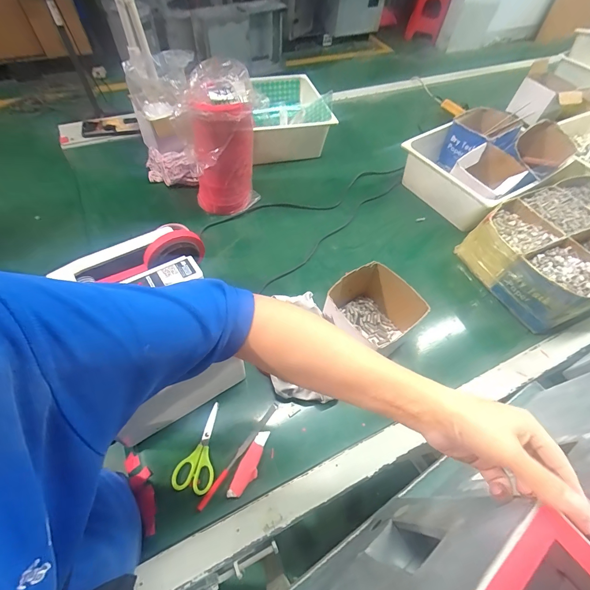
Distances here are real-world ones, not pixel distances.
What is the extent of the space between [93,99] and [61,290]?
8.460 ft

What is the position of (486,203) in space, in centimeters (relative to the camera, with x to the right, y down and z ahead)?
(44.4, -21.4, 74.7)

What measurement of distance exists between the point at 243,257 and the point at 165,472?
0.43 m

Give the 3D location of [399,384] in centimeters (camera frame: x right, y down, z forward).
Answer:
(8.4, 7.2, 25.8)

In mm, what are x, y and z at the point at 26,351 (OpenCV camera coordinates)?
(-143, 30, 171)

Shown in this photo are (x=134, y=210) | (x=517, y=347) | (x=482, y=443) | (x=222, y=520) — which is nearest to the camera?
(x=482, y=443)

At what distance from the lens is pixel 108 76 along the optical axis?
2091mm

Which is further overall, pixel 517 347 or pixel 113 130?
pixel 113 130

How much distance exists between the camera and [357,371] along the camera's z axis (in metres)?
0.27

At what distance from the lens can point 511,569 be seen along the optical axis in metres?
0.20

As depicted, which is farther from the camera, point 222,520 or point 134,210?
point 134,210

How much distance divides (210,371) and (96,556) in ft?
0.77

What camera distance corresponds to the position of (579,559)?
20.8 cm

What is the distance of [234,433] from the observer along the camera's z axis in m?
0.52

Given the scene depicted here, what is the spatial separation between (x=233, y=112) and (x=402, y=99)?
0.94 m

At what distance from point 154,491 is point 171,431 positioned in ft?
0.27

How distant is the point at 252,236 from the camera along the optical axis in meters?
0.76

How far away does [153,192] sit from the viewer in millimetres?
847

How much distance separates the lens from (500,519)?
0.24 metres

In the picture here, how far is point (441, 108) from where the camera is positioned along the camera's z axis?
1.12 metres

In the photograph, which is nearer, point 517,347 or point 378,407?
point 378,407

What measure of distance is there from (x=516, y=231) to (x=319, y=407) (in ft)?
1.92

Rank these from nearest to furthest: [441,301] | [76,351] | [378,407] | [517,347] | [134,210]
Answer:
[76,351], [378,407], [517,347], [441,301], [134,210]
